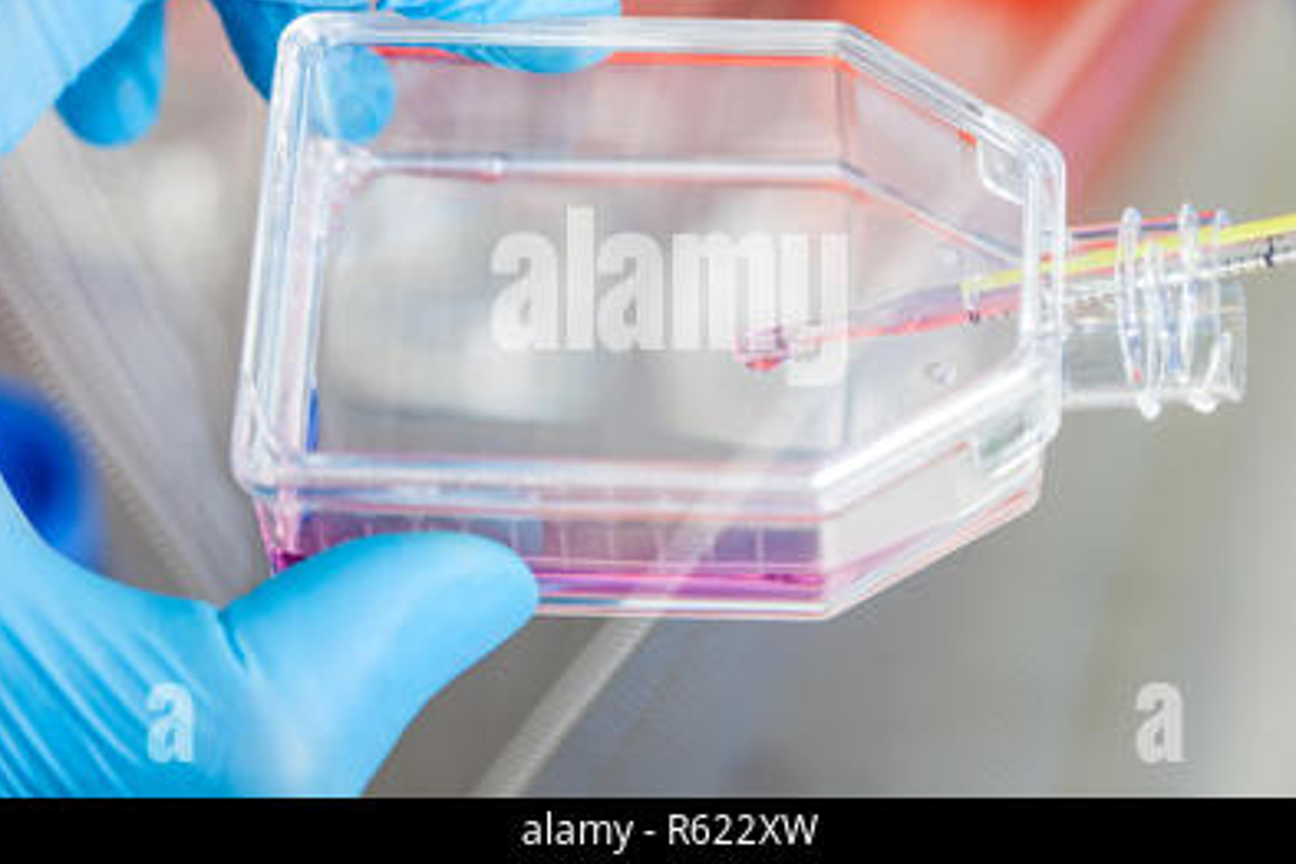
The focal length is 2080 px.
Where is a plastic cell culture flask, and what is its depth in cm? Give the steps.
Pixel: (631, 301)
Edge pixels: (255, 272), (1225, 380)
Span in the image = sqrt((1225 - 255)^2 + (380 - 272)^2) = 976 px
True span ≈ 9.2 cm
Depth = focal length * true span / span in the image = 2080 * 9.2 / 976 = 19.6 cm
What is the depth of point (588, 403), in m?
0.20
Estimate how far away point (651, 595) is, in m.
0.19
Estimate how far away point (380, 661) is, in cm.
17.6
